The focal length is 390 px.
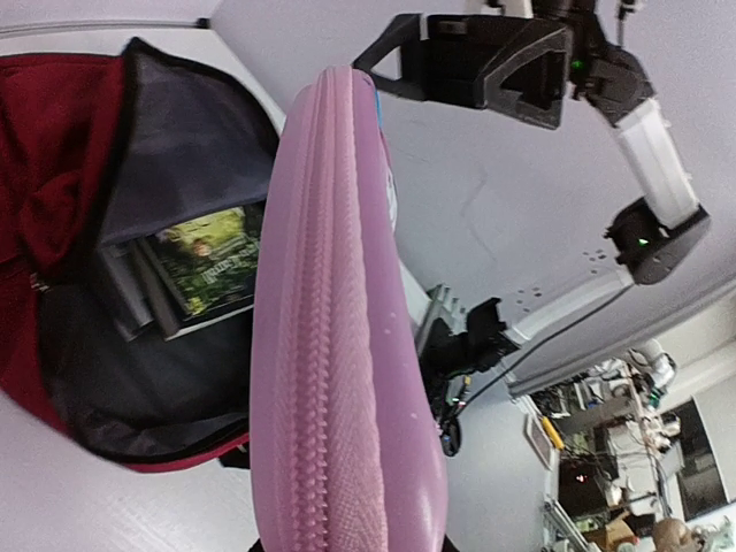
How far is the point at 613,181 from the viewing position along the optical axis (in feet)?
1.85

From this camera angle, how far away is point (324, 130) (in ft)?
0.37

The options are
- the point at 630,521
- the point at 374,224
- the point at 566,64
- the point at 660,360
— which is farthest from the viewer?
the point at 630,521

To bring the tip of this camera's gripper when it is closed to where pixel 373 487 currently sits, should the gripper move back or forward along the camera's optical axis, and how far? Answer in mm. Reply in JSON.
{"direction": "back", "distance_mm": 36}

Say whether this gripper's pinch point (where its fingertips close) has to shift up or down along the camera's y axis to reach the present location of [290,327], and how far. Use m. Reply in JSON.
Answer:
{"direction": "up", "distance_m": 0.040}

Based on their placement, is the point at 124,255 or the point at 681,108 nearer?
the point at 124,255

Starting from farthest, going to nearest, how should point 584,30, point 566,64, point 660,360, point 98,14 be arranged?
point 660,360, point 98,14, point 584,30, point 566,64

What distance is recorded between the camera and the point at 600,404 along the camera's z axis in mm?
2575

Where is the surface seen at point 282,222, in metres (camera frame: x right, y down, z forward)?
(-0.019, -0.011, 0.095)

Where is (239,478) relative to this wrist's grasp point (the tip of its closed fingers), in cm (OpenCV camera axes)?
(-10.9, 14.2, 22.1)

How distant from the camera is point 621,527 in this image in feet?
7.46

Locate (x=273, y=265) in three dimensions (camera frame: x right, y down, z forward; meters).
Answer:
(-0.020, -0.001, 0.088)

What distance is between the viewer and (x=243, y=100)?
0.37m

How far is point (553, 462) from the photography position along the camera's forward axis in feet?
2.67

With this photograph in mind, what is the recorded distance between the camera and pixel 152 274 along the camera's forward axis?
0.26 meters

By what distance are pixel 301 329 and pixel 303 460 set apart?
0.99 inches

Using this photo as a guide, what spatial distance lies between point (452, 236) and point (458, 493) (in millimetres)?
450

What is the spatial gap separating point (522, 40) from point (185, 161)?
261 millimetres

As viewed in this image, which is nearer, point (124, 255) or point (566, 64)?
point (566, 64)

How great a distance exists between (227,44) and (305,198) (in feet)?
2.58

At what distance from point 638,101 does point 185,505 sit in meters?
0.52

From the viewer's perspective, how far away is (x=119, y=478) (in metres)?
0.24

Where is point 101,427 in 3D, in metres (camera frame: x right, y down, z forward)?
(-0.179, 0.111, 0.218)

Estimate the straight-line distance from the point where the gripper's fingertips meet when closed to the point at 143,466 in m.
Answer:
0.20

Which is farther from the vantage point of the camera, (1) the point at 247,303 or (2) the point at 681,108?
(2) the point at 681,108

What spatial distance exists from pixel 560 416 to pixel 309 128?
136.52 inches

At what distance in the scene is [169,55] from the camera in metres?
0.31
